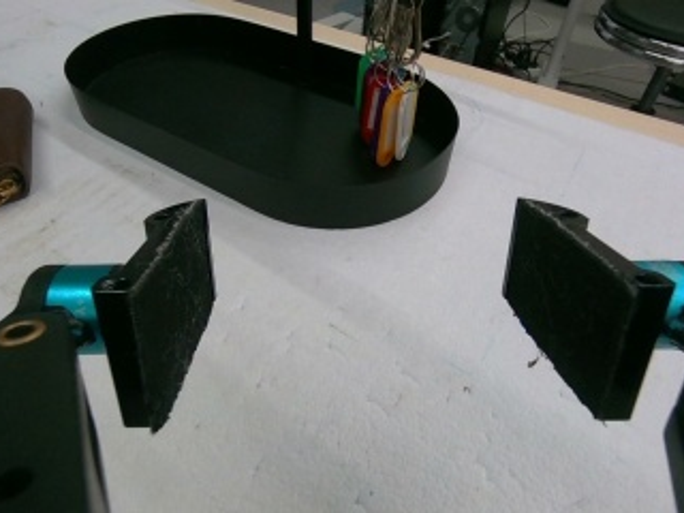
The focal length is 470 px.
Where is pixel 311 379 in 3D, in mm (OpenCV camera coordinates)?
(-13, 51, 192)

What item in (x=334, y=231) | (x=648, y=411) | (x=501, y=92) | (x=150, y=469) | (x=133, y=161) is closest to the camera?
(x=150, y=469)

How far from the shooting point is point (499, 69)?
1.826m

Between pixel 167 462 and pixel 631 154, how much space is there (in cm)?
33.1

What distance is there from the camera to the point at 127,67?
380 millimetres

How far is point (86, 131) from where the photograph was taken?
314 mm

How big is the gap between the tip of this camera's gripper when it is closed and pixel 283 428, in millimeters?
90

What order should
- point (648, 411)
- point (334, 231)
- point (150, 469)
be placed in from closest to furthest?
point (150, 469)
point (648, 411)
point (334, 231)

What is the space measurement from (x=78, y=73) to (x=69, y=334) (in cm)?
34.6

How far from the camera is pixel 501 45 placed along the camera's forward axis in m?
1.809

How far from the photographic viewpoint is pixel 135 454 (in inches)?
6.58

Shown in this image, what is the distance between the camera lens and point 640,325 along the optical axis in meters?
0.077

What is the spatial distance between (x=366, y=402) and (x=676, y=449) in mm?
122

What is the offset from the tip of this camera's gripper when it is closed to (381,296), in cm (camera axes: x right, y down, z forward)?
(1.5, 1.0, 11.1)

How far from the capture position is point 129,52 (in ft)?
1.258

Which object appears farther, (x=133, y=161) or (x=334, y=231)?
(x=133, y=161)

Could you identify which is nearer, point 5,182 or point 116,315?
point 116,315

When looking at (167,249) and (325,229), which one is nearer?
(167,249)

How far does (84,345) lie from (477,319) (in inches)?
6.86

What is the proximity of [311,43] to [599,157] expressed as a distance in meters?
0.218

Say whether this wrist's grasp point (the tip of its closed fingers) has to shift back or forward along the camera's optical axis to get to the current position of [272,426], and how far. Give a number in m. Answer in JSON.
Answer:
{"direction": "forward", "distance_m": 0.064}

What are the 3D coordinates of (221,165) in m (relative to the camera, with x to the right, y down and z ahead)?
(-0.067, -0.050, 0.254)

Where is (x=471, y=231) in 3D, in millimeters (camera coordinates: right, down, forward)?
(70, -13, 257)

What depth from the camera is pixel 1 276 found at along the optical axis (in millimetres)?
222

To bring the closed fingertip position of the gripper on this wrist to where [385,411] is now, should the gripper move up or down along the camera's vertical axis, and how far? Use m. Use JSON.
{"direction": "down", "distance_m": 0.053}

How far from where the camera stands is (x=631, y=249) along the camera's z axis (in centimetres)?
25.3

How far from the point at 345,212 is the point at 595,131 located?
0.211 metres
